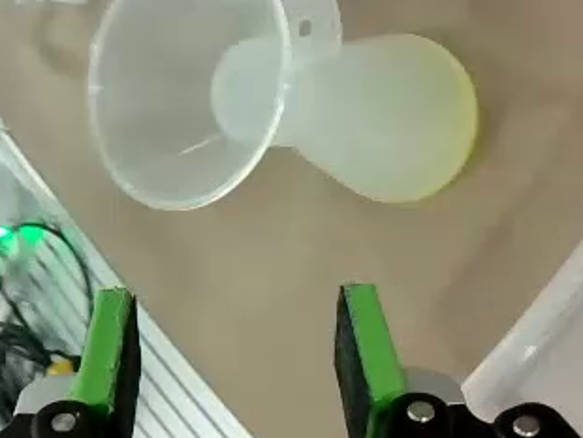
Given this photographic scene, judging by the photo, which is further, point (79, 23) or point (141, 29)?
point (79, 23)

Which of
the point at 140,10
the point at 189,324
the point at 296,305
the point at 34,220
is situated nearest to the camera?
the point at 140,10

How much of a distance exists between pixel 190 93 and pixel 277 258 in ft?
0.694

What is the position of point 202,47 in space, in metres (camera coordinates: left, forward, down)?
(0.038, 0.283, -0.073)

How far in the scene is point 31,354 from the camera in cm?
81.9

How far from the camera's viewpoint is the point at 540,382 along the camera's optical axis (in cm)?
38.6

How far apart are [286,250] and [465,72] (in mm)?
174

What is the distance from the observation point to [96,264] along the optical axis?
788 mm

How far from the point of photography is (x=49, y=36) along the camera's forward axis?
0.614 m

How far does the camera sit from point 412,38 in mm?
403

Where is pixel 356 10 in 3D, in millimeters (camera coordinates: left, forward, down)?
(-45, 441, -138)

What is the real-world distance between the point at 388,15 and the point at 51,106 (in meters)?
0.344

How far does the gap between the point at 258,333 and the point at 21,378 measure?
19.42 inches

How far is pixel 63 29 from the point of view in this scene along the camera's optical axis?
602 mm

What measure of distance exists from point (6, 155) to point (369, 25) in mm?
612

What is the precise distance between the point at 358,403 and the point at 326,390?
354 millimetres

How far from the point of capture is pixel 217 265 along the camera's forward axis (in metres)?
0.510

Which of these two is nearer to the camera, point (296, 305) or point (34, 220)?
point (296, 305)

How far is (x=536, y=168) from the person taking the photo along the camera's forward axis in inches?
15.13

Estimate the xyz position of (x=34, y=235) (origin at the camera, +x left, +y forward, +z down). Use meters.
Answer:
(0.323, 0.823, 0.026)

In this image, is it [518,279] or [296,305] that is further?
[296,305]

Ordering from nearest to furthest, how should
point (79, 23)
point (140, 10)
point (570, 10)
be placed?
point (140, 10), point (570, 10), point (79, 23)

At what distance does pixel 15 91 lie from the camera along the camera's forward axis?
64.4 centimetres
